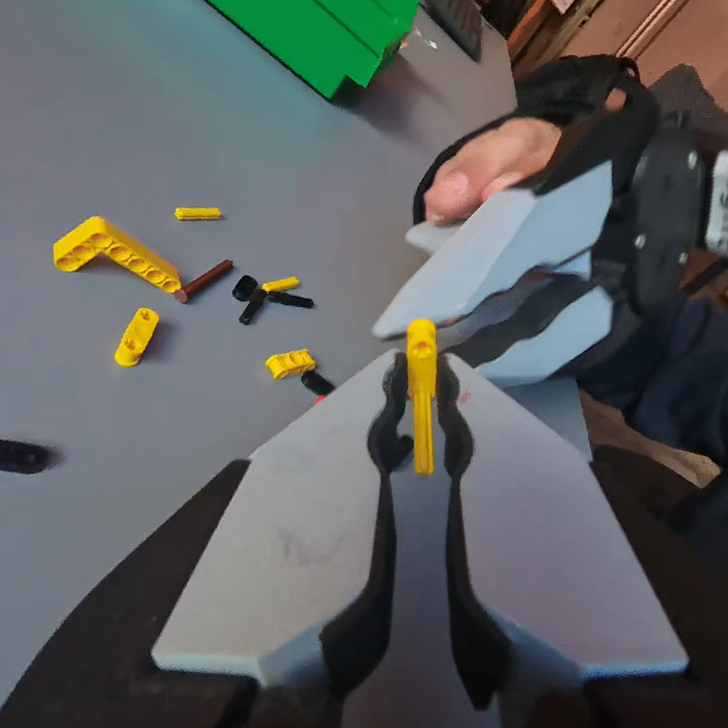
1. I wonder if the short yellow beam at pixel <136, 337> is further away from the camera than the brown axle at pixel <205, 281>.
no
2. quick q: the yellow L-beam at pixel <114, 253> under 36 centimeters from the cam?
yes
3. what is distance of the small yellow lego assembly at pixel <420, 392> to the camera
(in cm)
around 14.4 centimeters
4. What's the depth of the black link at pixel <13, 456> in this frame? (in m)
around 0.157 meters
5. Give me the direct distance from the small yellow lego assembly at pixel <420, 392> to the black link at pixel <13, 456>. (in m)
around 0.112 meters
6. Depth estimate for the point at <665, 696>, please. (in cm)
around 5.4 centimeters
